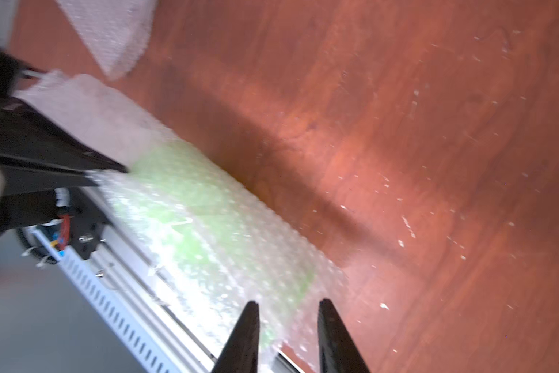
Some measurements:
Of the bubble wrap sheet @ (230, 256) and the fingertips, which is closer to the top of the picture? The bubble wrap sheet @ (230, 256).
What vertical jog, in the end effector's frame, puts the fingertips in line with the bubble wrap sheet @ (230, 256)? 32 millimetres down.
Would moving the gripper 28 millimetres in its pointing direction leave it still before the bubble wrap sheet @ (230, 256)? Yes.
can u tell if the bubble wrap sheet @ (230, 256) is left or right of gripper Left.
